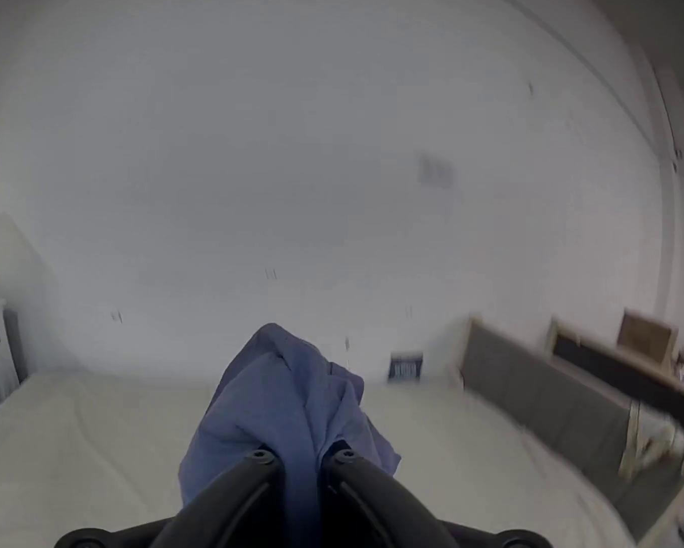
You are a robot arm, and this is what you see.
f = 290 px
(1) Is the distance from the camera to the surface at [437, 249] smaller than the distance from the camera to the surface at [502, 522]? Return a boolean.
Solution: False
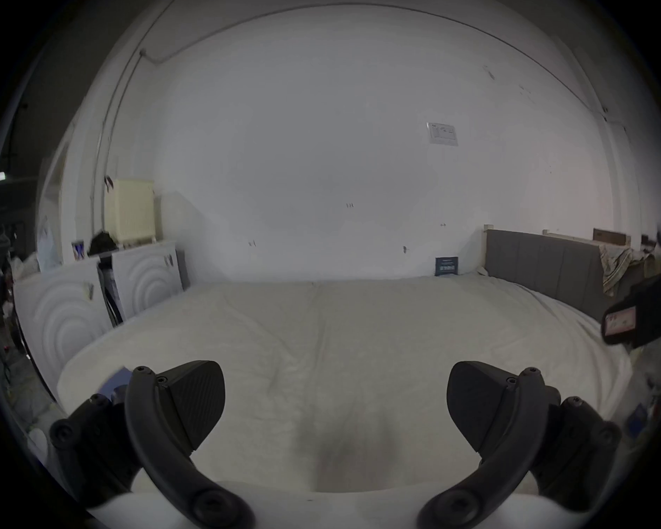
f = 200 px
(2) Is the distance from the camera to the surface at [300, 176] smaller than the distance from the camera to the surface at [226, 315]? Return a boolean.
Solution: False
